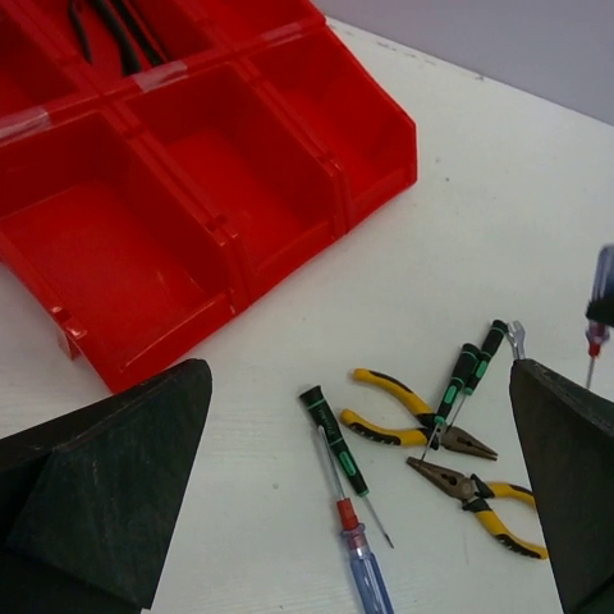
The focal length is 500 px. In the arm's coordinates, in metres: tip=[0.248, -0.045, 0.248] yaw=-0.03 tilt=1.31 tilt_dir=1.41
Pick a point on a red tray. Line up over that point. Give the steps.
Red tray: pixel (383, 146)
Spot straight below the gripper: (210, 461)
Gap right in the picture: about 0.130 m
Gap up in the picture: about 0.320 m
Picture right, in the arm's axes = (cos(yaw), sin(yaw)) = (cos(-0.03), sin(-0.03)) = (1.000, -0.030)
Picture up, in the arm's axes = (-sin(yaw), cos(yaw)) = (0.030, 1.000)
Move = gap right * picture right + gap up * picture up = 0.130 * (1.000, -0.030) + 0.320 * (0.030, 1.000) = (0.140, 0.316) m
Goal = tip + move = (0.248, -0.045) + (0.140, 0.316) = (0.388, 0.271) m
Length of the move = sqrt(0.140^2 + 0.316^2) = 0.346 m
Already lined up (within 0.02 m)? 0.346 >= 0.02, so no
